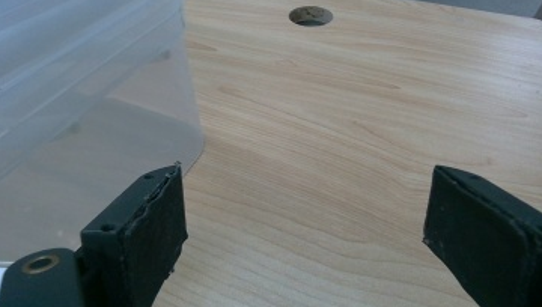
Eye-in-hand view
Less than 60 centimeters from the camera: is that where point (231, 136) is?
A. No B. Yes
B

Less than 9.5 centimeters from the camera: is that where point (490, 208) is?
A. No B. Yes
B

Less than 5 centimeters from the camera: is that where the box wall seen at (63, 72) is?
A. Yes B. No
B

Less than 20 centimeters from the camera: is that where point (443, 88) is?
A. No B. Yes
A

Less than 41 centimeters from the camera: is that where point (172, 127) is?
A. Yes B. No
A

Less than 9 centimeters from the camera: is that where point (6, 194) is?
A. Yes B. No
B

